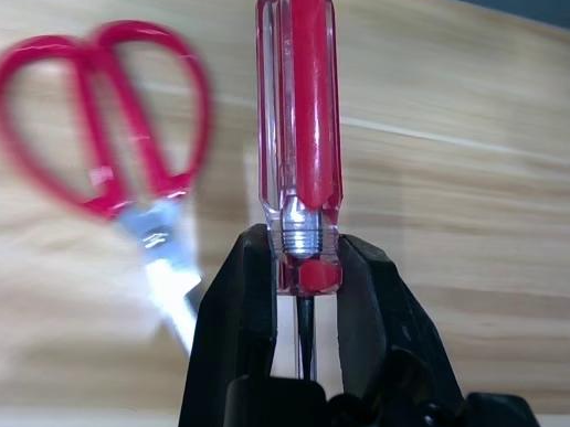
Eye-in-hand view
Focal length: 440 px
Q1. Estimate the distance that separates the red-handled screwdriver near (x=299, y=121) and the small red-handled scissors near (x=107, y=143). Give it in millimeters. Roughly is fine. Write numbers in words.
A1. One hundred three millimetres.

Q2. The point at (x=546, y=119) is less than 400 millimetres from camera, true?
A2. Yes.

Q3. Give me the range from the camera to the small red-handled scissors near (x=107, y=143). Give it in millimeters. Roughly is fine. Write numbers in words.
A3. One hundred eighty-five millimetres.

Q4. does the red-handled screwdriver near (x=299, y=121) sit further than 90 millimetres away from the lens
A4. Yes.

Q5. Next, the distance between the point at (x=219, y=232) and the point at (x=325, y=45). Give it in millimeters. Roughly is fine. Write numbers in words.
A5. Ninety-three millimetres.

